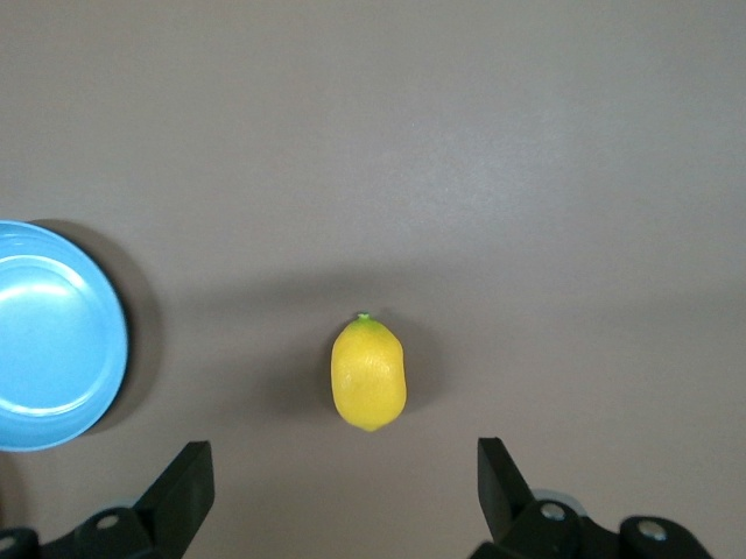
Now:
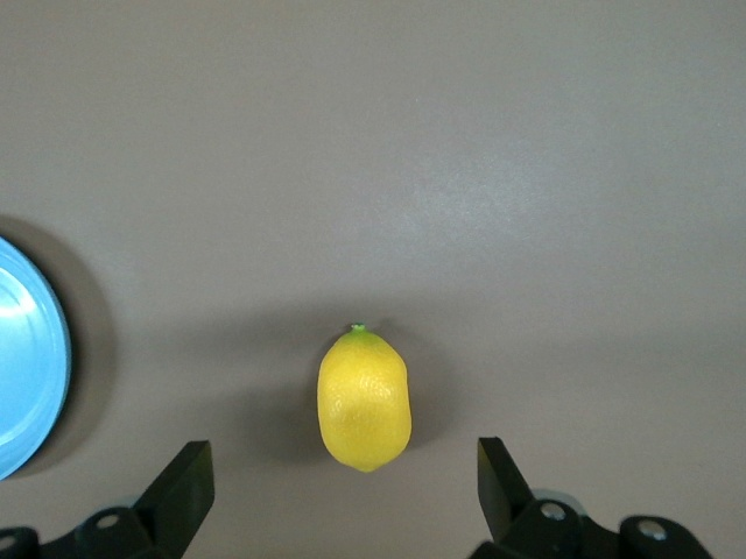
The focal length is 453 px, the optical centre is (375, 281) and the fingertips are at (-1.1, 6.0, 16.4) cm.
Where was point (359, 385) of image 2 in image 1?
[364, 362]
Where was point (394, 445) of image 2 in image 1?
[392, 410]
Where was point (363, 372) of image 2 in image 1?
[368, 352]
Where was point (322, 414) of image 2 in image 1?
[334, 385]
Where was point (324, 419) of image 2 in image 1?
[336, 389]
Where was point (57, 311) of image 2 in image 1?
[116, 294]
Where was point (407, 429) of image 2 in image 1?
[403, 397]
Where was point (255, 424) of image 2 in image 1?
[278, 384]
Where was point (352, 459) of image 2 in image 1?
[359, 421]
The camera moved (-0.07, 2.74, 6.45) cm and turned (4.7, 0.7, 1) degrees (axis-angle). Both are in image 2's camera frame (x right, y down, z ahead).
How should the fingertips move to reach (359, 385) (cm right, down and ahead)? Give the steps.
Same point in image 1: (364, 362)
Lens distortion: small, but the parallax is too slight for a reliable depth
Estimated depth ≈ 26.6 cm
Right of the camera = (x − centre x) × depth ÷ focal length = (359 − 375) × 26.6 ÷ 453 = -0.9 cm
Down from the camera = (y − centre y) × depth ÷ focal length = (385 − 281) × 26.6 ÷ 453 = 6.1 cm
Offset = (right, down, depth) − fingertips = (-0.9, 6.1, 26.6) − (-1.1, 6.0, 16.4) = (0.2, 0.1, 10.2) cm
Between the fingers? no
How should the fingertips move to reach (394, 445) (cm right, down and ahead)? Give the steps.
Same point in image 1: (392, 410)
Lens distortion: small
With the camera's turn undone = (392, 410) rotated by (-4.7, -0.7, -1) degrees = (389, 451)
Disparity in y = 451 − 445 = 6 px, too small to triangulate
Estimated depth ≈ 27.1 cm
Right of the camera = (x − centre x) × depth ÷ focal length = (394 − 375) × 27.1 ÷ 453 = 1.1 cm
Down from the camera = (y − centre y) × depth ÷ focal length = (445 − 281) × 27.1 ÷ 453 = 9.8 cm
Offset = (right, down, depth) − fingertips = (1.1, 9.8, 27.1) − (-1.1, 6.0, 16.4) = (2.2, 3.8, 10.7) cm
Between the fingers? no
